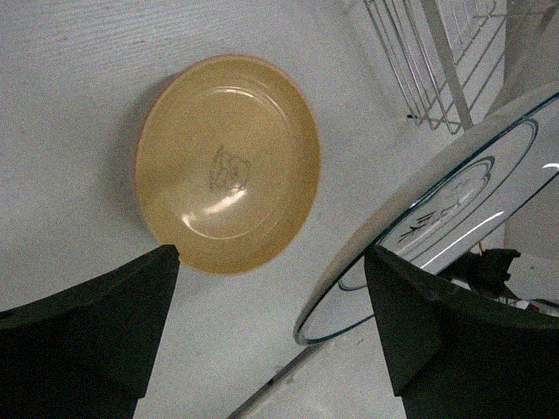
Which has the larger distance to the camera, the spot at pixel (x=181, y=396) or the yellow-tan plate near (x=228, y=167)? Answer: spot at pixel (x=181, y=396)
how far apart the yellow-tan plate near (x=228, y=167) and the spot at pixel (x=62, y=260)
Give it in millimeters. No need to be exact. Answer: 160
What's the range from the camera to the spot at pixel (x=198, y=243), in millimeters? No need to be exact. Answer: 318
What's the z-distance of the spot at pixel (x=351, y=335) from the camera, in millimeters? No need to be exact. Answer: 554
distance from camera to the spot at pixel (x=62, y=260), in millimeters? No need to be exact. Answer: 274
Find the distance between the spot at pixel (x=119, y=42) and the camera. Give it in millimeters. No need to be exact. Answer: 265
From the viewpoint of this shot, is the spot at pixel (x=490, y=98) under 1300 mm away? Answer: Yes
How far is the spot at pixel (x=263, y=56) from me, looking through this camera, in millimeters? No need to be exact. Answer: 347
